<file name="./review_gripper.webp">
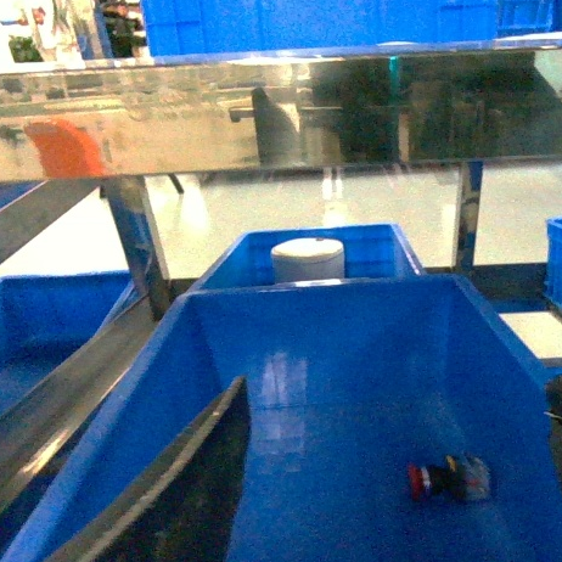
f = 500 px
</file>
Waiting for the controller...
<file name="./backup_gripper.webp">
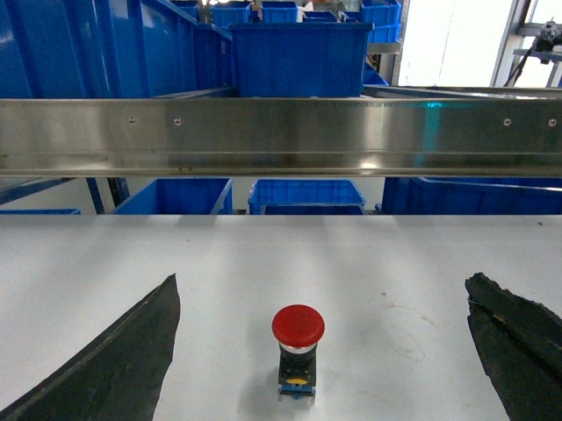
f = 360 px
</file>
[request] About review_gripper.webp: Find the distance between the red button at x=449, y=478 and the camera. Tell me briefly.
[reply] I'd estimate 50.3 cm.
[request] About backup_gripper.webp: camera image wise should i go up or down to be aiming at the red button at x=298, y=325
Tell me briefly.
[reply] Direction: down.
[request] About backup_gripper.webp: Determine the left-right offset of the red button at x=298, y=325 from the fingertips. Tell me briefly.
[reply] About 0.1 cm left.
